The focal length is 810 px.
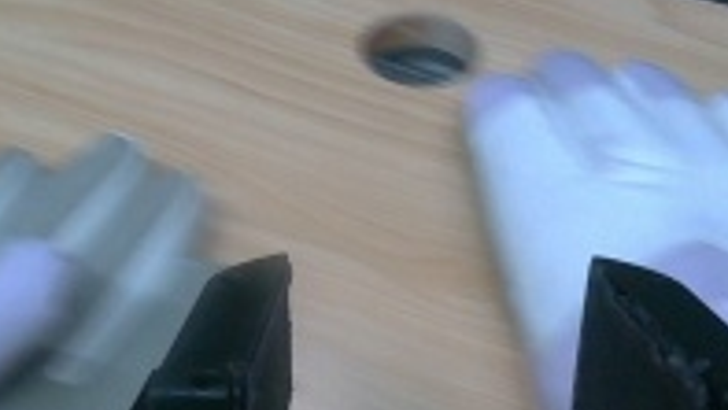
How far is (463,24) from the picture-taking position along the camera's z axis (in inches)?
14.12

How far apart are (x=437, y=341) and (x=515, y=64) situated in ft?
0.466

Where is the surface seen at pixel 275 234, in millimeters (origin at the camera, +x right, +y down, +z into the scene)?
(-30, 11, 276)

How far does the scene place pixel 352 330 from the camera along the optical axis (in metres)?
0.250

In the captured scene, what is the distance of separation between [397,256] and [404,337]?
0.033 meters

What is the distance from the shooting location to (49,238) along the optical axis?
24.6cm

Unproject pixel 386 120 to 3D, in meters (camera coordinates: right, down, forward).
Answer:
(0.009, -0.032, 0.317)

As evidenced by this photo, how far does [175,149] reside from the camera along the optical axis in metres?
0.305

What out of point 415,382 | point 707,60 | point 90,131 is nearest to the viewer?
point 415,382

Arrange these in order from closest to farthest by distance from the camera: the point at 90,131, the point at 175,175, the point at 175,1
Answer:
the point at 175,175 < the point at 90,131 < the point at 175,1

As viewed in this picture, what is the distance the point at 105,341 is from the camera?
0.725 ft

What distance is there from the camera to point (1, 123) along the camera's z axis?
31.5 cm

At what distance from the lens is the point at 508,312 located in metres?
0.256

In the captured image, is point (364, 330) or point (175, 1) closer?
point (364, 330)

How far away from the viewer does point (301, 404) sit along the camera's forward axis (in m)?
0.233

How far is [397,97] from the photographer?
326mm

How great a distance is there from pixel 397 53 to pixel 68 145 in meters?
0.139

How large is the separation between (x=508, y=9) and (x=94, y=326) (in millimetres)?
234

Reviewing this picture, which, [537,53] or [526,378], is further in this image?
[537,53]

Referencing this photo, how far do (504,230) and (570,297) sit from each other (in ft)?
0.118

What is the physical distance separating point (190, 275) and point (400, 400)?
0.073 m

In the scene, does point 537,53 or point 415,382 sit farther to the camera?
point 537,53

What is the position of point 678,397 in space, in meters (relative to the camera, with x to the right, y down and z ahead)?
(0.029, 0.018, 0.073)
